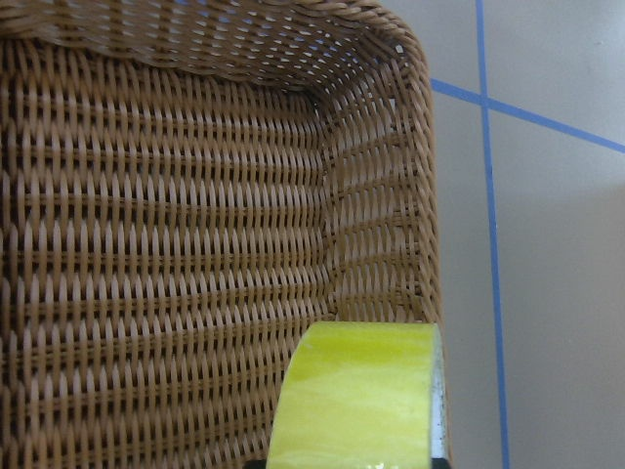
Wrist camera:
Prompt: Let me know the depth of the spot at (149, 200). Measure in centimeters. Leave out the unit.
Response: 22.0

